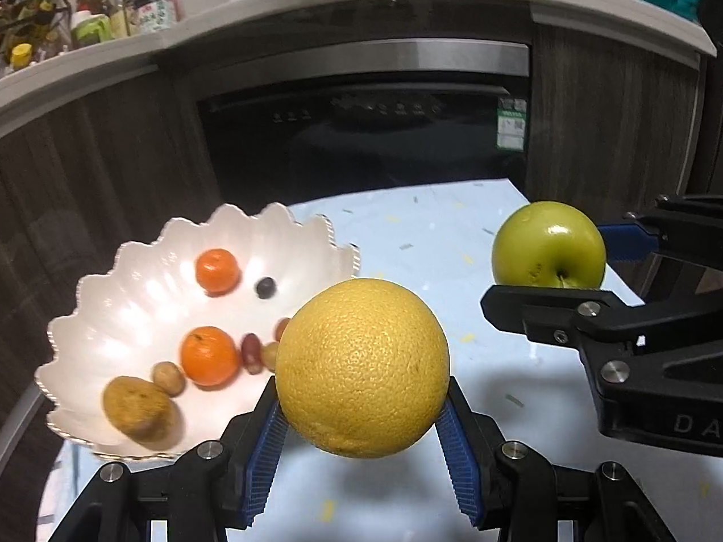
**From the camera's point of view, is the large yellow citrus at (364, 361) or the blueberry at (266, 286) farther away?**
blueberry

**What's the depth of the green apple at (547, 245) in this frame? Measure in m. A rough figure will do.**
0.11

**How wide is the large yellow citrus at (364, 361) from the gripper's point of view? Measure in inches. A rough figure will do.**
2

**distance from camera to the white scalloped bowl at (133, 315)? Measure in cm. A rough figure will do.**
30

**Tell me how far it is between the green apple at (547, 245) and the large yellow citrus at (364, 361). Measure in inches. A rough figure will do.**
3

